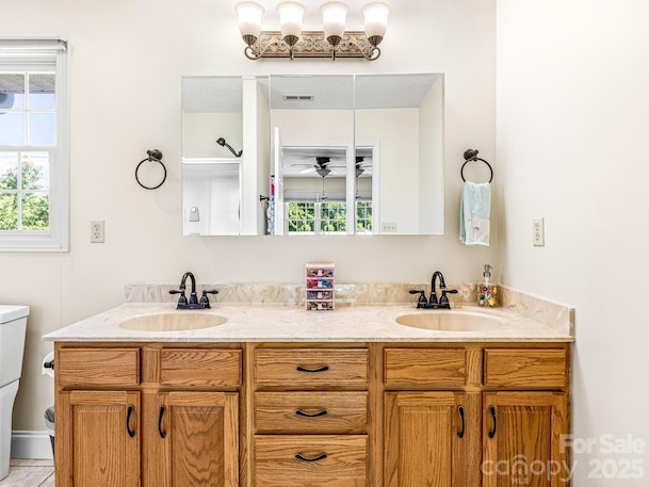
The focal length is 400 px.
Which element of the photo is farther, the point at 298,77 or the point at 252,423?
the point at 298,77

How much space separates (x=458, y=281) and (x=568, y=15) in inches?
47.7

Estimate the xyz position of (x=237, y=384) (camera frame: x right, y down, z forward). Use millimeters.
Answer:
(-319, 514, 1463)

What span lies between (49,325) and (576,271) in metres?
2.44

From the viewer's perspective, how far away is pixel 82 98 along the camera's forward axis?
6.76ft

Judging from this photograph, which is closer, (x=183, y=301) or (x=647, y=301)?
(x=647, y=301)

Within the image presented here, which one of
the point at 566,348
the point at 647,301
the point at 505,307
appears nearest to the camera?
the point at 647,301

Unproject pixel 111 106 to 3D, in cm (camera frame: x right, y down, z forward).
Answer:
(-110, -71, 206)

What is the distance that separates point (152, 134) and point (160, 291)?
810mm

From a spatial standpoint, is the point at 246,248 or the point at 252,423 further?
the point at 246,248

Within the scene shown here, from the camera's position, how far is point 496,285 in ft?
6.57

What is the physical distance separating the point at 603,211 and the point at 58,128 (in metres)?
2.46

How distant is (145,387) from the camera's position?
148 cm

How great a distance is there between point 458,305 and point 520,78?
110 cm

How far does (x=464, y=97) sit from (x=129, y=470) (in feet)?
7.22

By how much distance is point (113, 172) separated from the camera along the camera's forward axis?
81.4 inches

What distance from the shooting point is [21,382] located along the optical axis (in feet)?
6.91

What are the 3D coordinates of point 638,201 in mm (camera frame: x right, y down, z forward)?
(869, -115, 1094)

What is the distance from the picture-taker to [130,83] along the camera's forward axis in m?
2.06

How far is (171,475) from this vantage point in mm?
1462

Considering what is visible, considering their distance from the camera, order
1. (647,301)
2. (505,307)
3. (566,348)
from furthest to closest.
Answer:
1. (505,307)
2. (566,348)
3. (647,301)

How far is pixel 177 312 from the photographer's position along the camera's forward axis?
1906mm

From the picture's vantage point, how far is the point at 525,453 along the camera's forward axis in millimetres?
1429
